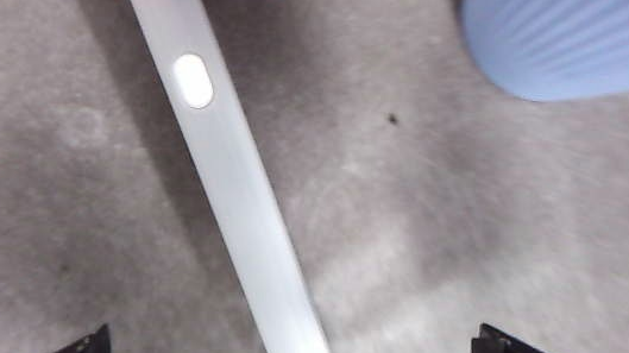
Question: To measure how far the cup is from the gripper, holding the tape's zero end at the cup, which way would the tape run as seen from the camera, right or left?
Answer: Left.

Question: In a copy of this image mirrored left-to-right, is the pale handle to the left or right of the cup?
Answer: Right.

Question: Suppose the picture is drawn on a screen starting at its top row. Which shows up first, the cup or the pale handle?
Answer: The cup.

